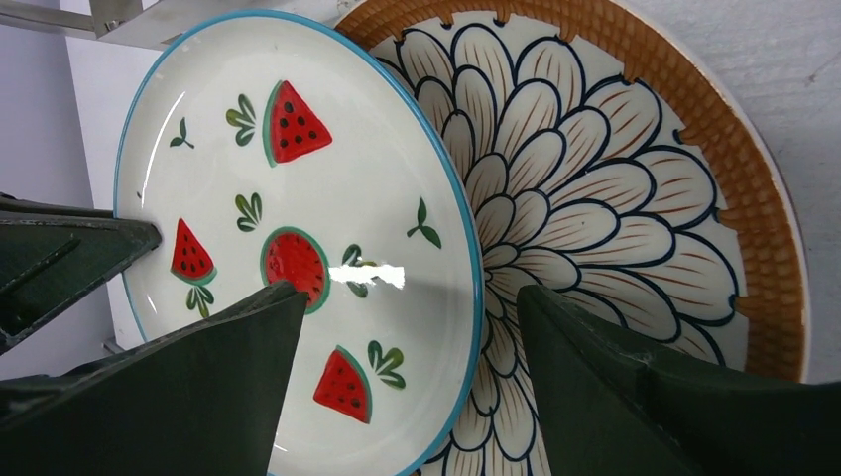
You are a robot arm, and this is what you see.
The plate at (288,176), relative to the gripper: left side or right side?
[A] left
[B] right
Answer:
[A]
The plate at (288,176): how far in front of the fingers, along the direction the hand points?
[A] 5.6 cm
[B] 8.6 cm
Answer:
[A]
